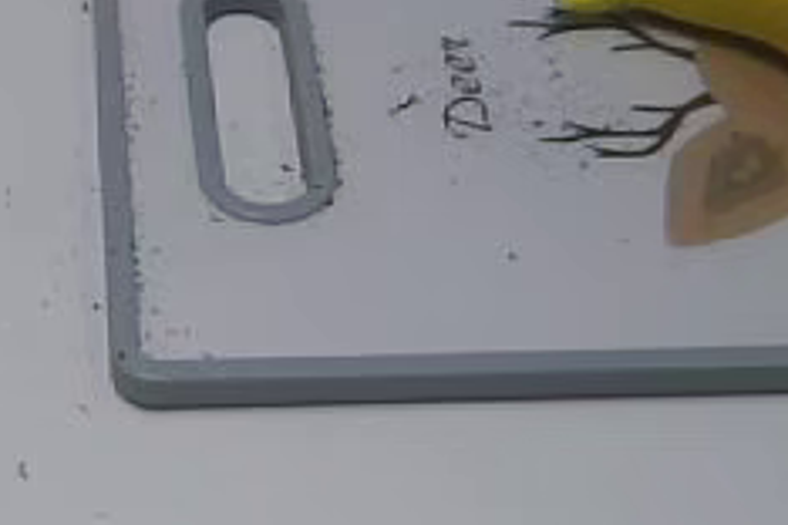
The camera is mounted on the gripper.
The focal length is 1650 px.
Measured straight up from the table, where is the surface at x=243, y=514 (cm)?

It's 0.0 centimetres up.

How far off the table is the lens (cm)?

It's 34.0 centimetres up.

